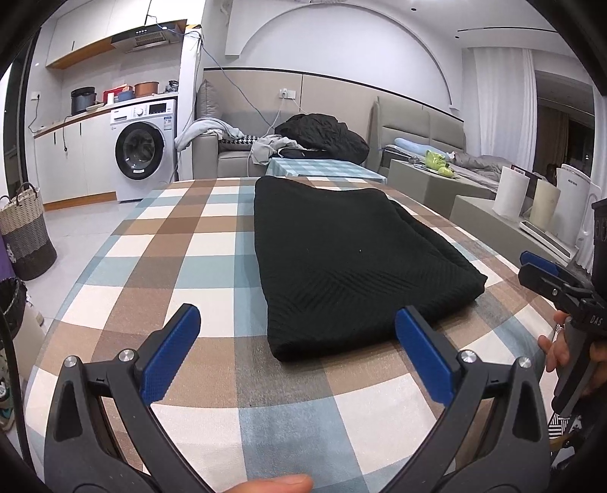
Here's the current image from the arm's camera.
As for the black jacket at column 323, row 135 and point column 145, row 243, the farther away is the black jacket at column 323, row 135.
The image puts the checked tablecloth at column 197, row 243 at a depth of 13in.
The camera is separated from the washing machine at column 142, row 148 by 71in.
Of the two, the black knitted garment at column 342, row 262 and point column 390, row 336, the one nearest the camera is point column 390, row 336.
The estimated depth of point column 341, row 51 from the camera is 92in.
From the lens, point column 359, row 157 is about 82in away.
